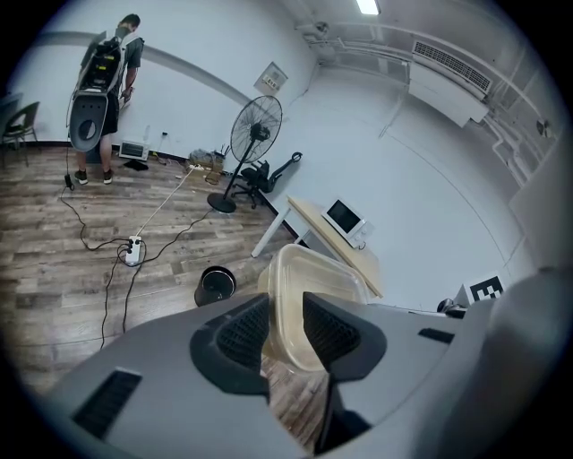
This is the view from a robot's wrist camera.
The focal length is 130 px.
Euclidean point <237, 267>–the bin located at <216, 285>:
33cm
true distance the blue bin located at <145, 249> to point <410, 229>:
blue bin not visible
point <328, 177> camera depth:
204cm
